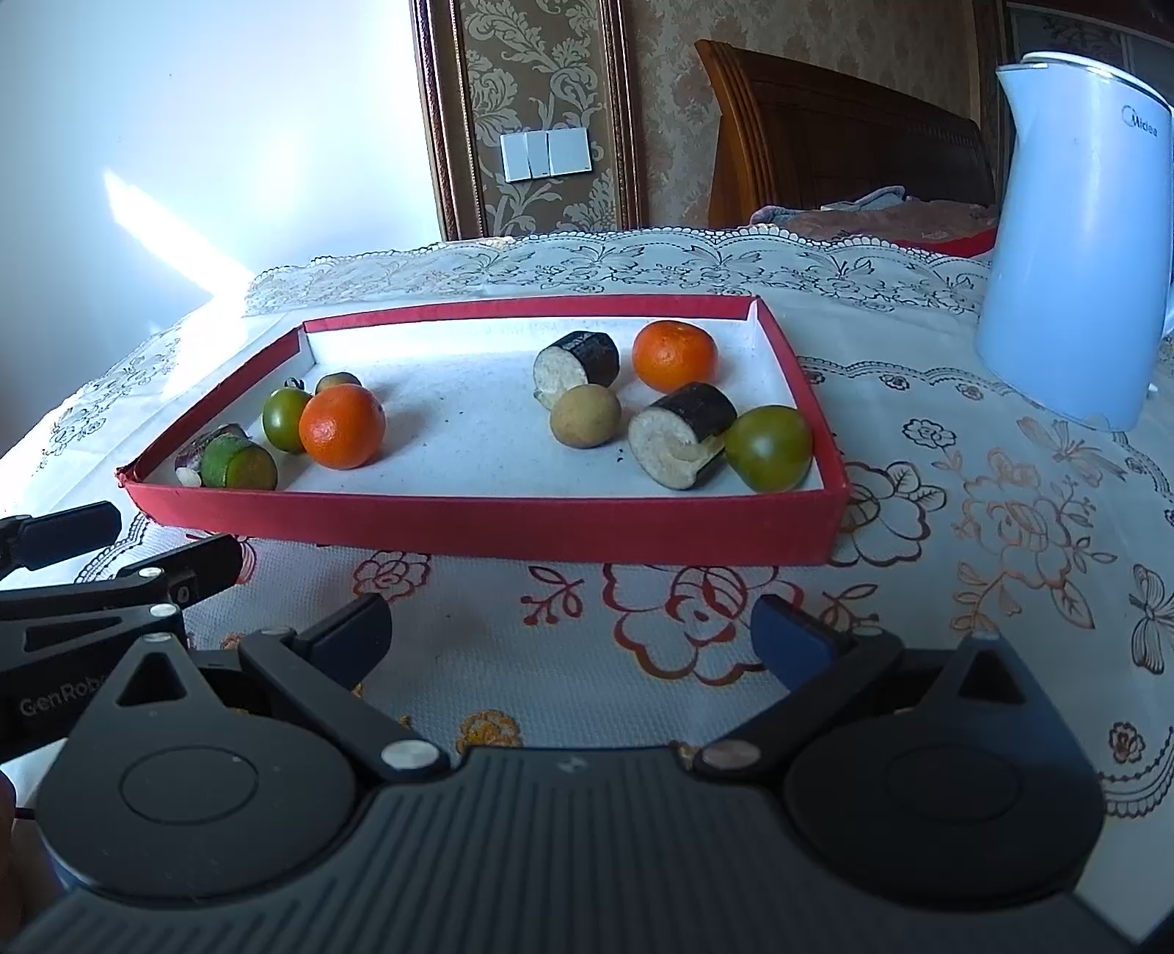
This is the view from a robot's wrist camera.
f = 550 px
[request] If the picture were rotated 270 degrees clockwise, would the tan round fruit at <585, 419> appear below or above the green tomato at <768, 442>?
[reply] below
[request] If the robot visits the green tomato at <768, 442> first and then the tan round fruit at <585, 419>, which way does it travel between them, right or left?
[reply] left
